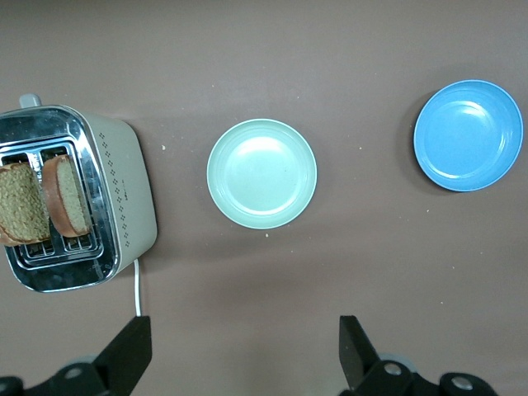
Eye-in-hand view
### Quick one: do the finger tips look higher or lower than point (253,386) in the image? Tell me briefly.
In the image, the finger tips appear higher than point (253,386).

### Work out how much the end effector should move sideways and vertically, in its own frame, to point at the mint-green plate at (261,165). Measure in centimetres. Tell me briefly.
It's 0.1 cm to the left and 9.1 cm up.

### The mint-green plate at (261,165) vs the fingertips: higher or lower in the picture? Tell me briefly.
The mint-green plate at (261,165) is higher in the picture.

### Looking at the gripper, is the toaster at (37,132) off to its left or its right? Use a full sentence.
To reach the toaster at (37,132), the hand has to go left.

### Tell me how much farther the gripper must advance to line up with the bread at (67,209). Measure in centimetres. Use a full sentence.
For the fingertips to be even with the bread at (67,209), the arm must advance 23.1 cm.

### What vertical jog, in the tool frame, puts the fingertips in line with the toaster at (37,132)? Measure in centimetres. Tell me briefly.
It's 13.0 cm up.

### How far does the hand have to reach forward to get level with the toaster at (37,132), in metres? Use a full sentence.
The fingertips would draw even with the toaster at (37,132) after a forward move of 0.257 m.

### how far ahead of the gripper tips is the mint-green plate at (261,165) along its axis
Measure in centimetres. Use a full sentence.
Only counting the approach direction, the mint-green plate at (261,165) is forward of the fingertip plane by 44.0 cm.

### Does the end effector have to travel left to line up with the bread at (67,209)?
yep

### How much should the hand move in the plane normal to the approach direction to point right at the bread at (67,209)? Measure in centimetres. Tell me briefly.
You'd move 23.6 cm to the left and 3.2 cm up.

